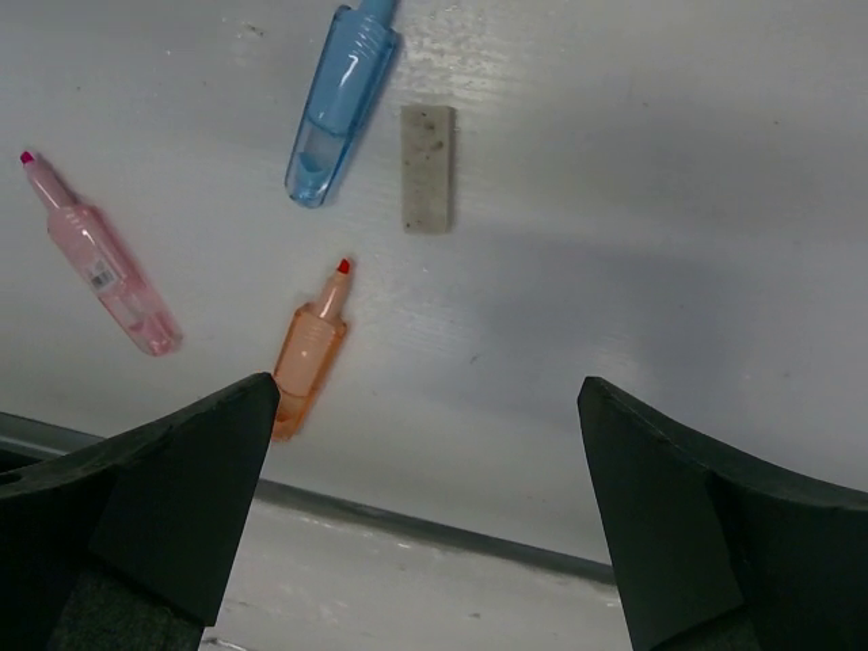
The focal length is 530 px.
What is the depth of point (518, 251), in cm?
24.5
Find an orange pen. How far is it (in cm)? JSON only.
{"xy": [318, 328], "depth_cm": 26.5}
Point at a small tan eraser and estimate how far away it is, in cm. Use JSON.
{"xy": [426, 125], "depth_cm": 22.6}
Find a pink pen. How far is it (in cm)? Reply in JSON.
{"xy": [83, 233], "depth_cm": 26.4}
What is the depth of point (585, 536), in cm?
29.8
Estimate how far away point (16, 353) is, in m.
0.311
